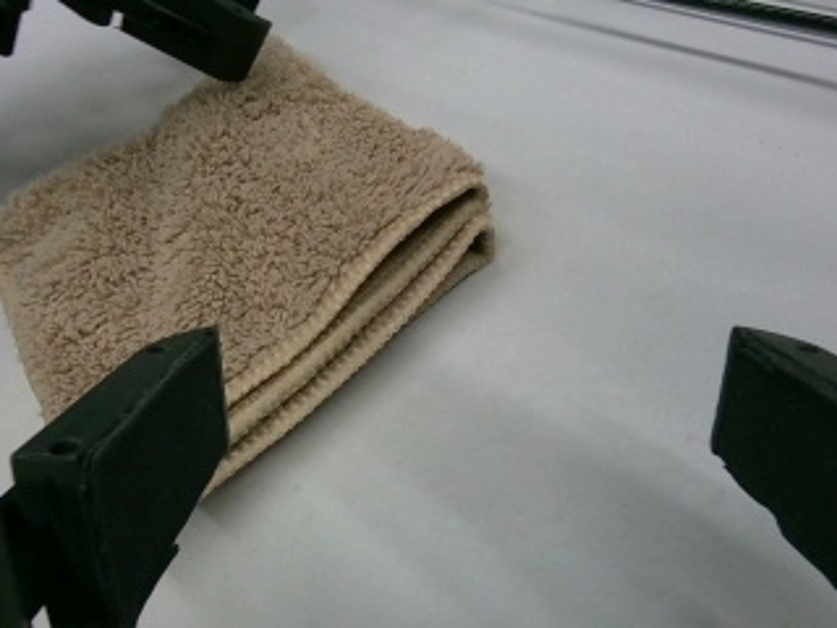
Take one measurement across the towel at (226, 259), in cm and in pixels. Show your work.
Real size ~ 12.3 cm
Endpoints: (38, 394), (411, 128)
Size in pixels = sqrt((411 - 38)**2 + (394 - 128)**2) = 458 px
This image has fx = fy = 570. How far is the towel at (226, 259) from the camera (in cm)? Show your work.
Distance from the camera = focal length * real size / size in pixels = 570 * 12.3 / 458 = 15.3 cm
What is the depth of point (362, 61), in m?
0.23
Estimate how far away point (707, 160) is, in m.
0.17
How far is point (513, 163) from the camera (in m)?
0.18
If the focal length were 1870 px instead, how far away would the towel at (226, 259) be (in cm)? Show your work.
Distance from the camera = focal length * real size / size in pixels = 1870 * 12.3 / 458 = 50.2 cm
